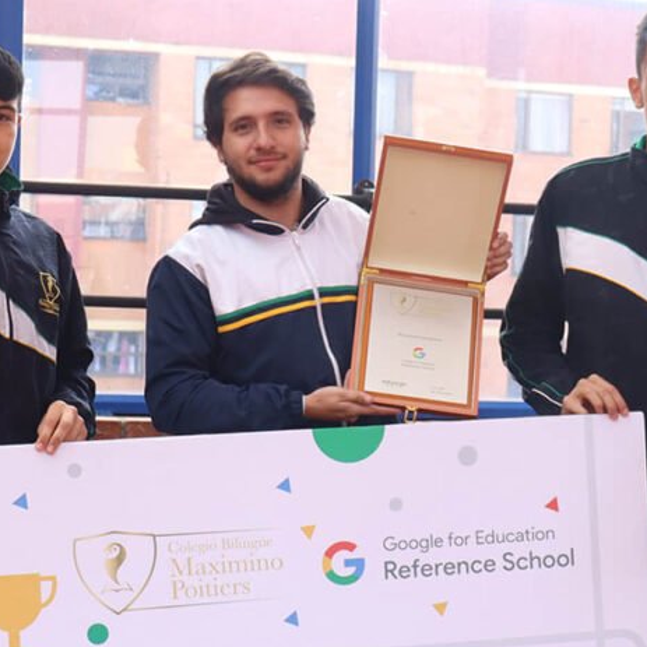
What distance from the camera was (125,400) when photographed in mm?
4237

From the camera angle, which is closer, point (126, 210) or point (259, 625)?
point (259, 625)

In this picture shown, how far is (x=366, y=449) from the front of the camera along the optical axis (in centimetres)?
328

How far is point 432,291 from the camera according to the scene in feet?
10.6

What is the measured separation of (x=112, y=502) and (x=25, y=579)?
0.23 m

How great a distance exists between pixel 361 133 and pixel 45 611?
5.37 feet

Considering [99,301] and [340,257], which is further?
[99,301]

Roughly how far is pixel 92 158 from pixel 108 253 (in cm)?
25

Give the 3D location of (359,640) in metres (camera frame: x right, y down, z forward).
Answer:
(0.07, 0.65, 3.27)

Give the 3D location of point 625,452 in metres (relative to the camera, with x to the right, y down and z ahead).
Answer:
(0.63, 0.27, 3.33)

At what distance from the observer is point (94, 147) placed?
4215 millimetres

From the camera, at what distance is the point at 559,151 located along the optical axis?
14.2ft

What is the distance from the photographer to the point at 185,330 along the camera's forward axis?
3301 mm

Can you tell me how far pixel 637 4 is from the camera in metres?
4.38

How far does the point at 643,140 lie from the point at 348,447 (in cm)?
92

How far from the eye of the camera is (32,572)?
10.5 ft

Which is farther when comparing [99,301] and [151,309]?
[99,301]

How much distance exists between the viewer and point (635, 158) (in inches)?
135

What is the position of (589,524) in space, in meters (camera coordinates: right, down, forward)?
(0.56, 0.42, 3.34)

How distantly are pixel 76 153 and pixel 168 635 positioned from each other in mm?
1473

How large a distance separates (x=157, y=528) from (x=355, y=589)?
0.42 meters
